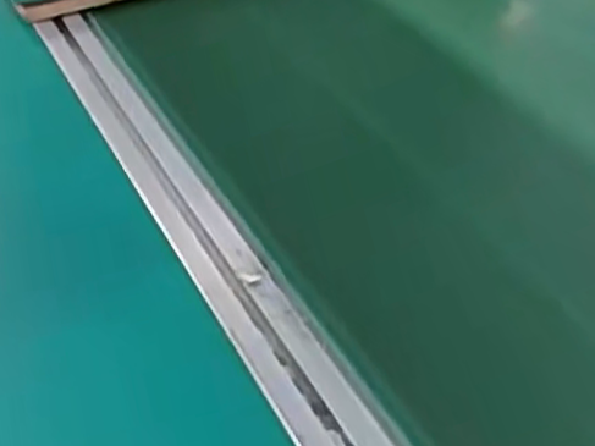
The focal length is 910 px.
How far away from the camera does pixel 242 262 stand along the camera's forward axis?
533 millimetres

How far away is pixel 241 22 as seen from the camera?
2.613ft

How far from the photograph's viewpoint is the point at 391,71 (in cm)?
84.7

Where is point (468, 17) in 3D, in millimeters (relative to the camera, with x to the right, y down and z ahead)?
(141, -178, 836)

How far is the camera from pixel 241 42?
2.631 feet

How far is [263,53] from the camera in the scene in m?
0.811

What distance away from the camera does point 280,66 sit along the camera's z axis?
2.690ft

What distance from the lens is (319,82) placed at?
0.840 metres

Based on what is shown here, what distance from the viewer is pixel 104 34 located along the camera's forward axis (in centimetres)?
70.9

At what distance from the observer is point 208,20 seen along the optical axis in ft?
2.589
